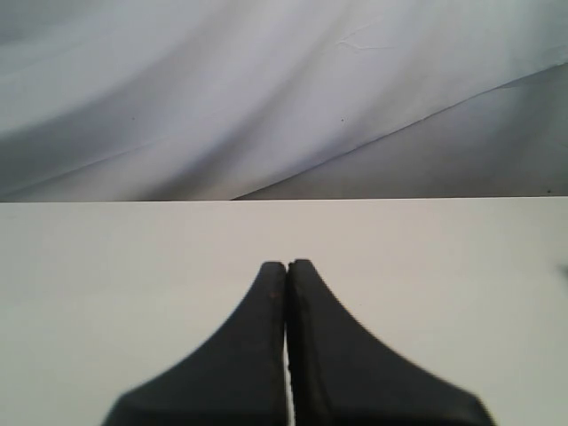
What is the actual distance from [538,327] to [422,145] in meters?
0.58

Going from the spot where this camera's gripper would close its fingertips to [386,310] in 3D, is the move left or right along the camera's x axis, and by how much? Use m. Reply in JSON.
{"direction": "right", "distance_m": 0.106}

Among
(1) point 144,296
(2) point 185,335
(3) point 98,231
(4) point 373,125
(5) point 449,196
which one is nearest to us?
(2) point 185,335

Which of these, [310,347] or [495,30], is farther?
[495,30]

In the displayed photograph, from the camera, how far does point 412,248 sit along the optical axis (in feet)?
1.85

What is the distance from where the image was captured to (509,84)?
0.92 meters

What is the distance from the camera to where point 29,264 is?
538 millimetres

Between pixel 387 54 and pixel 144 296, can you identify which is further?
pixel 387 54

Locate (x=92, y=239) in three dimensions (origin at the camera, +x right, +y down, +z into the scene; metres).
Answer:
(-0.257, 0.062, 0.595)

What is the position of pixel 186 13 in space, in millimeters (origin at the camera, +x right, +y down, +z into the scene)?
(-183, -344, 843)

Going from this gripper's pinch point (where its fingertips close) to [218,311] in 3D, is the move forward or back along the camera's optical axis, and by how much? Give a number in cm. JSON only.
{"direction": "forward", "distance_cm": 33.3}

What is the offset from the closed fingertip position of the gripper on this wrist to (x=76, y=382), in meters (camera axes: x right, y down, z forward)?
(-0.174, 0.127, 0.251)

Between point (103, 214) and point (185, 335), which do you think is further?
point (103, 214)

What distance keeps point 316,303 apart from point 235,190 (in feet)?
2.93

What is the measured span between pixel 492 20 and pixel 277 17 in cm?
42.5

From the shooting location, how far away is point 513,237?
59.0 centimetres

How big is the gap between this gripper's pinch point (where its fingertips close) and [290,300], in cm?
2.3

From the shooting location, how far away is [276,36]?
2.836ft

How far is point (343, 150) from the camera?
95.3 centimetres

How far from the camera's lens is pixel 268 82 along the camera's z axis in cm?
89.0

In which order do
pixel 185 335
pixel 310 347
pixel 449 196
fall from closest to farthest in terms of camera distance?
pixel 310 347
pixel 185 335
pixel 449 196

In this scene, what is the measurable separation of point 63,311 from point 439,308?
38.9 cm

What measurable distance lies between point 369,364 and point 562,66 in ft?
3.45

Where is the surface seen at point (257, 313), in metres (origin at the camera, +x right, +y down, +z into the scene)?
(-0.005, 0.024, 0.086)

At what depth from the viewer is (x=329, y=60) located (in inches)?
34.78

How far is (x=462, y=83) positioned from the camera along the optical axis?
0.91m

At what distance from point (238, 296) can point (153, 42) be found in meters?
0.59
